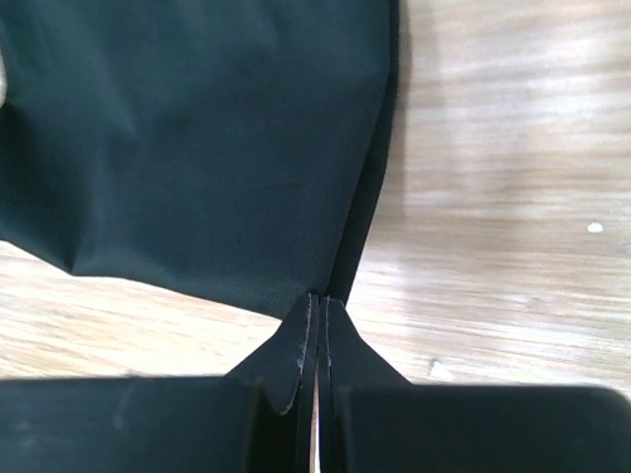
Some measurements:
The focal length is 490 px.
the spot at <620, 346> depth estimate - 160 mm
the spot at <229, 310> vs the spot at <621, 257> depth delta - 93 mm
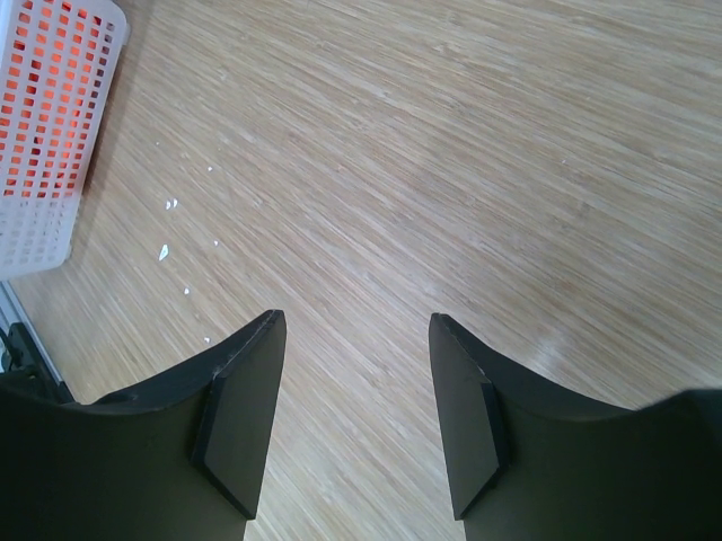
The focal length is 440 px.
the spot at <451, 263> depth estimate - 235 mm
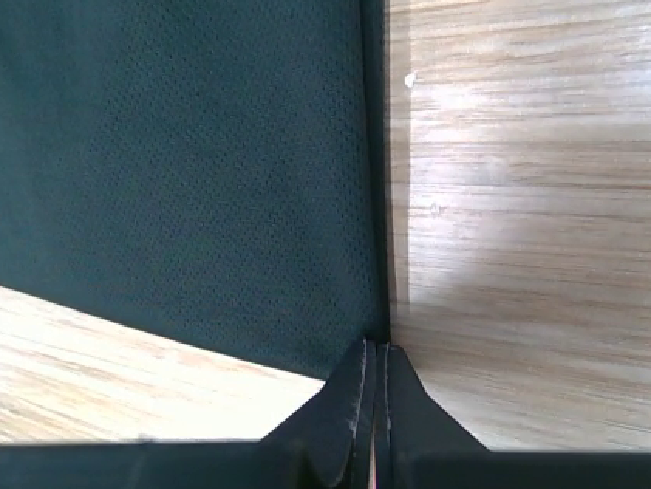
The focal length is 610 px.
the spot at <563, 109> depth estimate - 109 mm
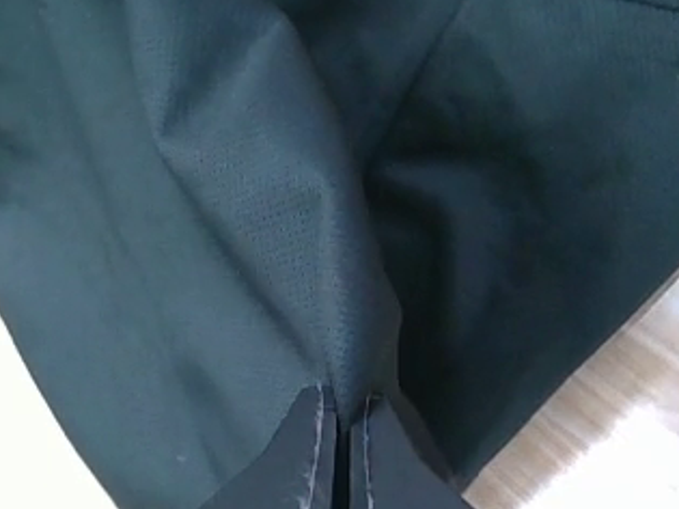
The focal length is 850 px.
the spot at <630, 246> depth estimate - 194 mm
